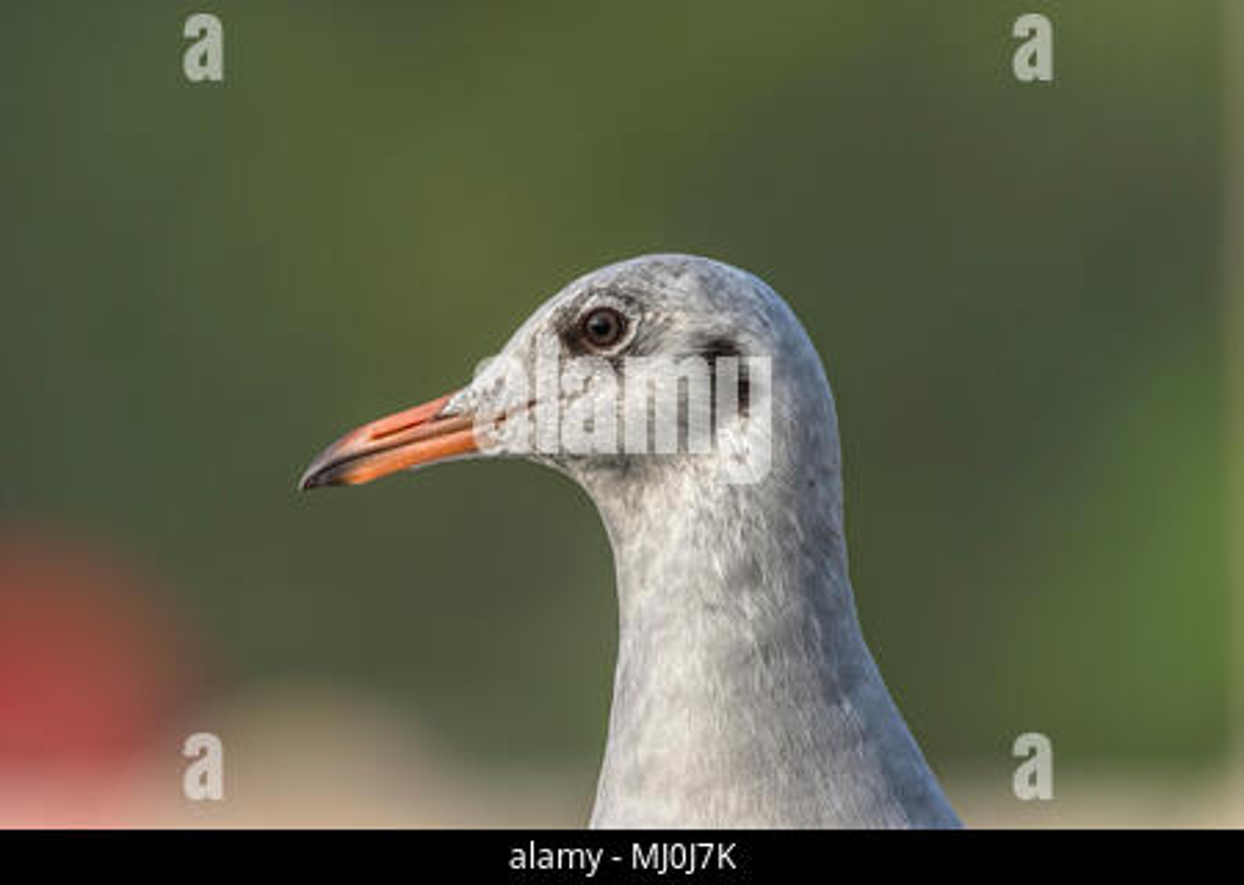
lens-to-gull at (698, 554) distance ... 39.9 cm.
